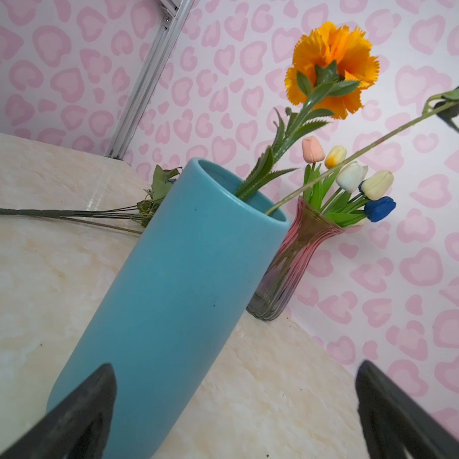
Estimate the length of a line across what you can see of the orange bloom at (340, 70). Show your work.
Physical span ≈ 7.3 cm
Edge pixels: (293, 55), (374, 82)
Apparent span = √((374 - 293)² + (82 - 55)²) = 85 px
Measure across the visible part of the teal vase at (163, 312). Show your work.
Physical span ≈ 7.8 cm
Edge pixels: (113, 281), (221, 347)
Apparent span = √((221 - 113)² + (347 - 281)²) = 127 px
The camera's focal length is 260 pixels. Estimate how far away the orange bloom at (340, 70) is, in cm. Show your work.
Distance = focal length · physical span / apparent span = 260 · 7.3 / 85 = 22.3 cm
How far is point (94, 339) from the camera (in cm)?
16.2
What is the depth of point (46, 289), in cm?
27.9
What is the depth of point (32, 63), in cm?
52.4
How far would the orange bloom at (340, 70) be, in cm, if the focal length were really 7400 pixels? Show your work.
Distance = focal length · physical span / apparent span = 7400 · 7.3 / 85 = 635.5 cm
